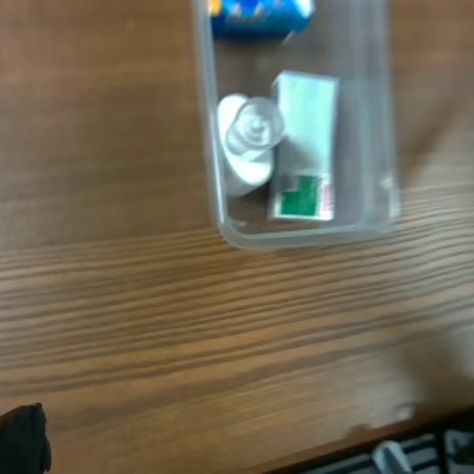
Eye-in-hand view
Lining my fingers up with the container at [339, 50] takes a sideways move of 0.056 meters right.
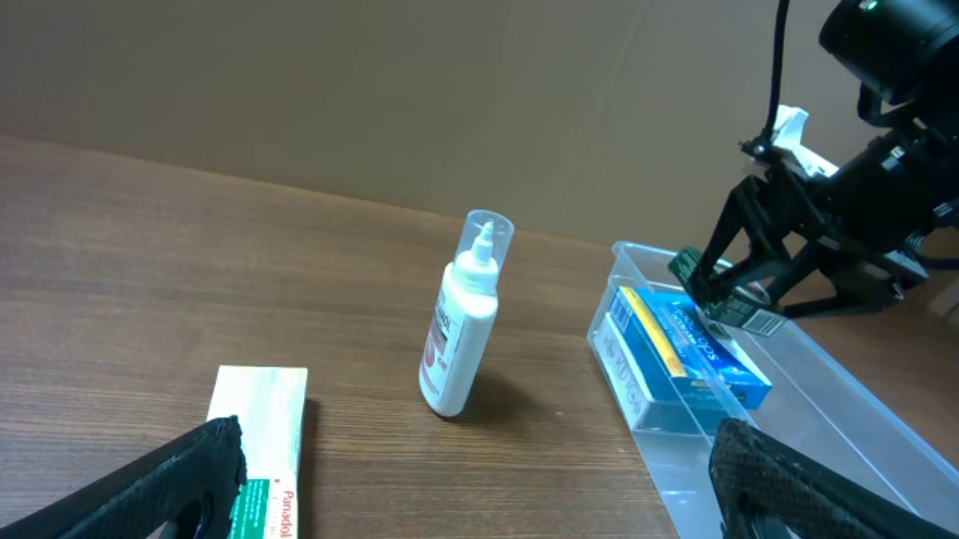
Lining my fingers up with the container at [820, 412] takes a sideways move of 0.246 meters right.
